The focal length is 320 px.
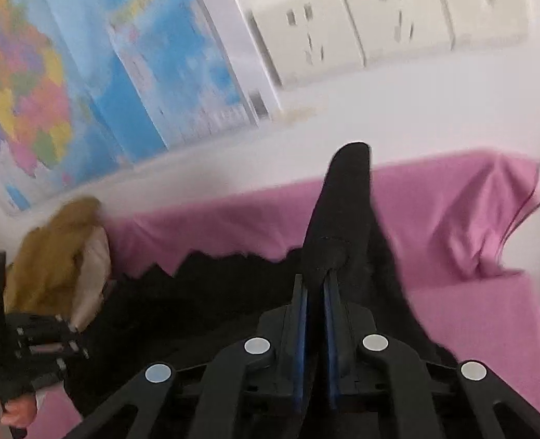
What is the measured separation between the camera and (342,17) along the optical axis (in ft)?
0.750

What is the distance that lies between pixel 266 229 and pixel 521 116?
327 millimetres

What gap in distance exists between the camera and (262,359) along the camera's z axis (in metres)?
0.076

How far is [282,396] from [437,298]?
22.6cm

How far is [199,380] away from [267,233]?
32.9cm

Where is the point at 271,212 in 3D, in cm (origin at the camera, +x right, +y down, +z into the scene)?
(0.2, -0.8, 38.8)

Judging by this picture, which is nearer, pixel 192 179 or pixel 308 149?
pixel 308 149

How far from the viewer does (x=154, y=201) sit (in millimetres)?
450

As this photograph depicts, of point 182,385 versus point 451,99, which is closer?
point 182,385

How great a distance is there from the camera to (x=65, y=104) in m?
0.371

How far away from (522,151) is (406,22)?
0.625 ft

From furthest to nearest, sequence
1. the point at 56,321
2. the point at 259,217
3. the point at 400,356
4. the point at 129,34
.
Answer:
the point at 259,217 → the point at 129,34 → the point at 56,321 → the point at 400,356

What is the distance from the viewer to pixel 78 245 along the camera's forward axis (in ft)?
1.389

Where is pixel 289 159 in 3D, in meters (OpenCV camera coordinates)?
(0.021, -0.066, 0.348)

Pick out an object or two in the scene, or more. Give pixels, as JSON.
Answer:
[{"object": "black garment", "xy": [208, 297]}]

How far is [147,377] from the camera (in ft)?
0.227

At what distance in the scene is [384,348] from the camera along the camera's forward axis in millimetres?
74

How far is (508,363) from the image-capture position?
168 millimetres
